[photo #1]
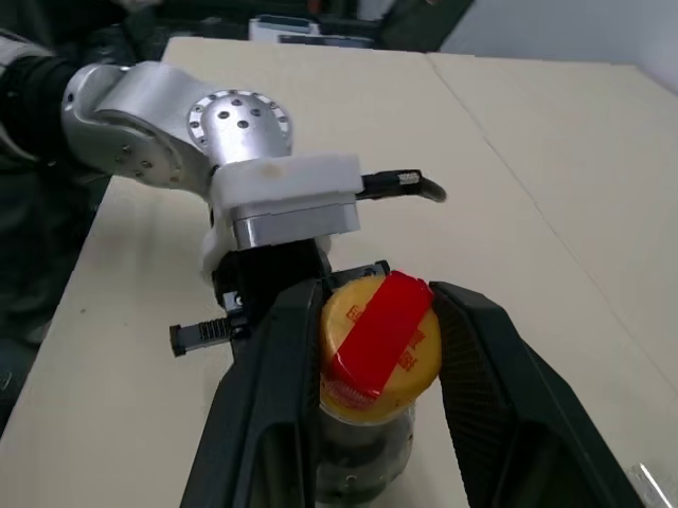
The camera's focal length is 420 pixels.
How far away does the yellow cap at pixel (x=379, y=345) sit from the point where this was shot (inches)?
3.2 in
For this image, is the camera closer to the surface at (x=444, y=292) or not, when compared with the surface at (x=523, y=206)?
Yes
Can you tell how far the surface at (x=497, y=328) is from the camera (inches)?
2.9 in
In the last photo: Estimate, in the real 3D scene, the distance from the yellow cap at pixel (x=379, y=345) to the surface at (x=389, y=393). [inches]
0.4 in
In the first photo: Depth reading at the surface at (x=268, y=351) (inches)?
2.7 in
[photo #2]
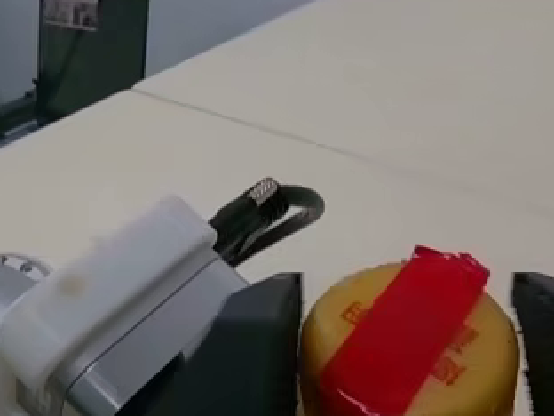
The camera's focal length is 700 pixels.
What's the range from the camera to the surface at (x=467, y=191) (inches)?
16.3 in
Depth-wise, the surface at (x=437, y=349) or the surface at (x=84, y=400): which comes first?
The surface at (x=437, y=349)
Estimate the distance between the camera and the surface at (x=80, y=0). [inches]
38.6 in
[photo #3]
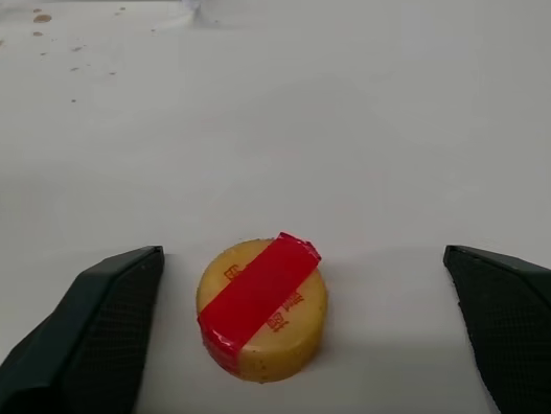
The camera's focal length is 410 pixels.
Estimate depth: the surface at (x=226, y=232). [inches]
4.4 in
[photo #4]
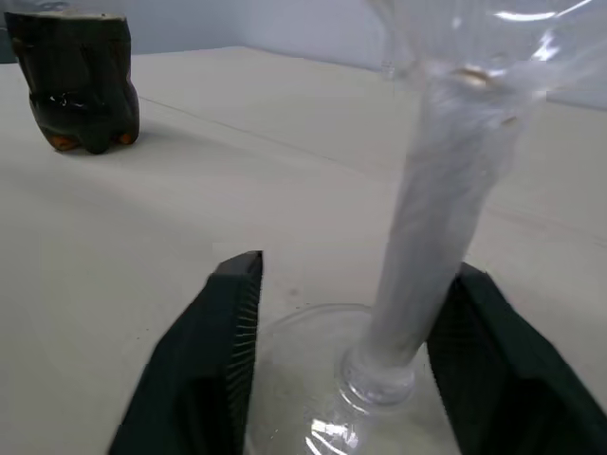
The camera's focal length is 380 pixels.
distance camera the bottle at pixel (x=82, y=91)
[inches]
9.0 in
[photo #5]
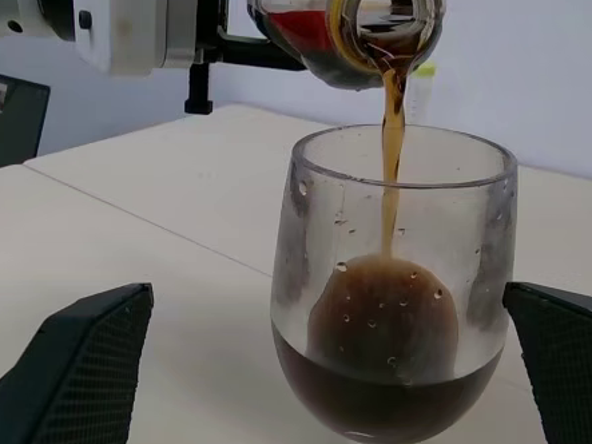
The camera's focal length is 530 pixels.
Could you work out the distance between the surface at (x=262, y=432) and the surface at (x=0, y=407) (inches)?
9.0 in
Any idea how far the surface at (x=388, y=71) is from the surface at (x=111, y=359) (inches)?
4.0 in
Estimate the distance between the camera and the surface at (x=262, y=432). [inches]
10.5 in
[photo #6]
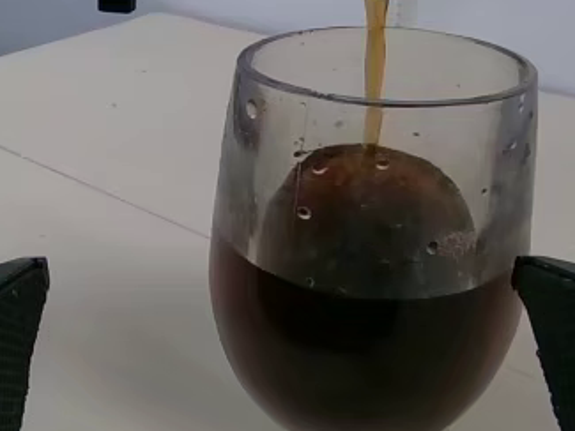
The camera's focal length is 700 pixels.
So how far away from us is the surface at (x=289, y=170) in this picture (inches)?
5.1 in
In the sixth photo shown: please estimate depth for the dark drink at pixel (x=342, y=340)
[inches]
5.2 in
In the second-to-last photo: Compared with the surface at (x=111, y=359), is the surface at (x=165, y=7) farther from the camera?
Yes
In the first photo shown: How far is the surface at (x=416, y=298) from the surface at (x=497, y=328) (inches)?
0.7 in
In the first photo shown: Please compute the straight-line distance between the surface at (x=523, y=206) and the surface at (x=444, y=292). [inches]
14.0 in
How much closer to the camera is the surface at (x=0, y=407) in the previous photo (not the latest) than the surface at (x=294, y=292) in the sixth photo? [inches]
3.0 in
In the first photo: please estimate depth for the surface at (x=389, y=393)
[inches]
3.1 in
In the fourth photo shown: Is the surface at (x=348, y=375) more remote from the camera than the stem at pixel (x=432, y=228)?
Yes
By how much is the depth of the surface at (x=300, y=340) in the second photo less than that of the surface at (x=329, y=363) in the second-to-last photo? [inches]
1.8 in
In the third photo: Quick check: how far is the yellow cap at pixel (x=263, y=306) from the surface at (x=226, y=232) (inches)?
1.3 in
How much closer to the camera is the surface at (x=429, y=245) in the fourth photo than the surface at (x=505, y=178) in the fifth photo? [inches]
2.1 in
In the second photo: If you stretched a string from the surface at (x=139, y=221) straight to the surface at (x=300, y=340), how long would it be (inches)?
2.5 in
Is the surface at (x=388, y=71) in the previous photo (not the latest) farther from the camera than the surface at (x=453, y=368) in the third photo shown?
Yes
